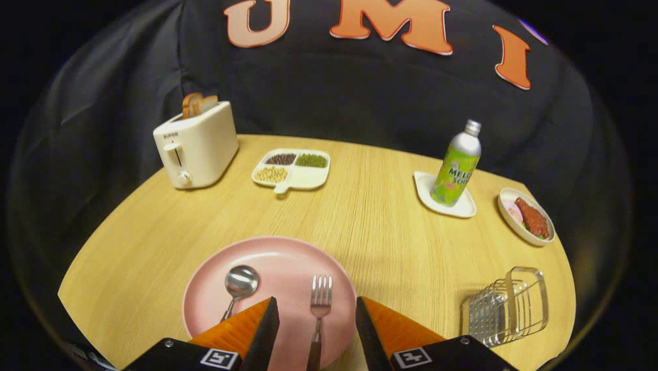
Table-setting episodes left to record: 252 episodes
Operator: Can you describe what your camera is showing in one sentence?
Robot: A wooden table in front of a black cloth backdrop with orange letters holds a toaster with bread, a divided dish of small beans or grains, a green bottle on a small dish, a bowl of food, a wire basket, and a pink plate with a spoon and a fork, with my gripper in the foreground.
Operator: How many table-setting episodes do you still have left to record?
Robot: 252 episodes
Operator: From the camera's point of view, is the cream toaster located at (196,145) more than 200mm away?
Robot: Yes
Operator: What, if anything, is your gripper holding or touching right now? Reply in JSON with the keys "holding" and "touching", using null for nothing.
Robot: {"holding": null, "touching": null}
